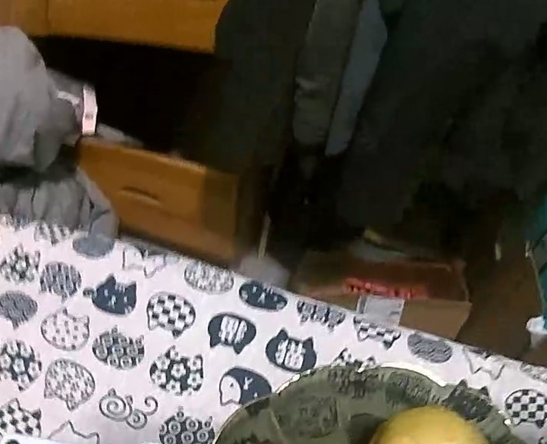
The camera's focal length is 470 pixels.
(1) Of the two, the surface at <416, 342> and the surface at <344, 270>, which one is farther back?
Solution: Farther: the surface at <344, 270>
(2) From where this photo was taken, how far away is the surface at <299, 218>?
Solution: Roughly 842 millimeters from the viewpoint.
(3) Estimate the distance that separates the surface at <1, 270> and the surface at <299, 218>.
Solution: ~552 millimeters
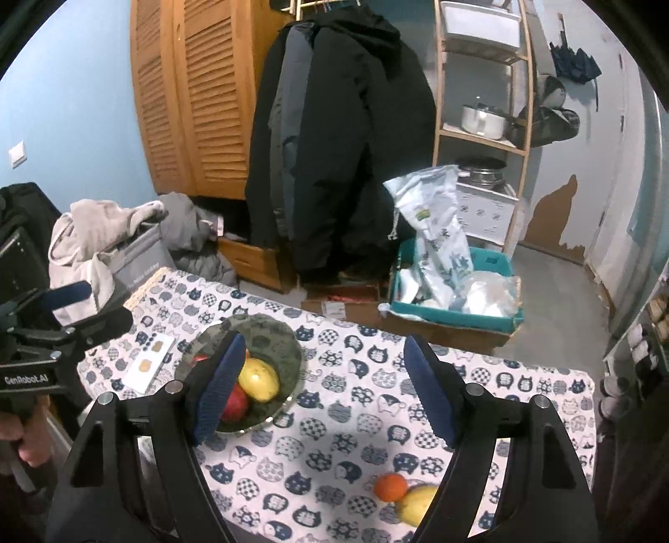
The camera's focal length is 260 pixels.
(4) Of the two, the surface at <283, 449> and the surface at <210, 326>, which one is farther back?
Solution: Farther: the surface at <210, 326>
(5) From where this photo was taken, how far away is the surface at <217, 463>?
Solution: Roughly 294 millimeters from the viewpoint.
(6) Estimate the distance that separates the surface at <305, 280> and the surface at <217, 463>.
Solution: ~795 millimeters
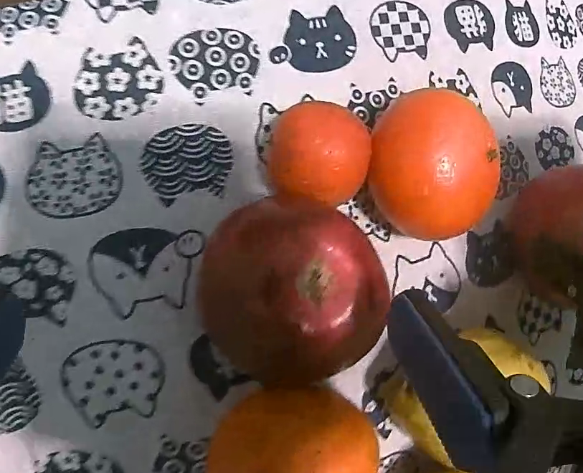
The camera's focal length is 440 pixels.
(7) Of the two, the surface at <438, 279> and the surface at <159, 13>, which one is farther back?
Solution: Farther: the surface at <438, 279>
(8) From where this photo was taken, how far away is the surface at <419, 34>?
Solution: Roughly 223 millimeters from the viewpoint.
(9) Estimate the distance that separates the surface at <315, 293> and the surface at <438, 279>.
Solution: ~105 millimeters
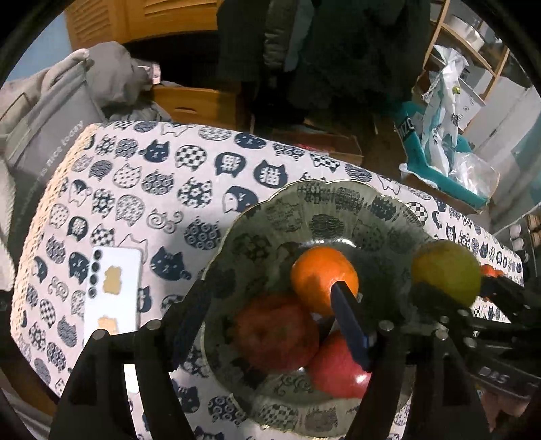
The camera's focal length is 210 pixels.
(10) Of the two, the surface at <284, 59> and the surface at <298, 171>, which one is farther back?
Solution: Farther: the surface at <284, 59>
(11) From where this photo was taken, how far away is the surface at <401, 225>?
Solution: Roughly 218 millimeters from the viewpoint.
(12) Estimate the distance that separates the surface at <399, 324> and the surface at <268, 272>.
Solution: ~165 millimeters
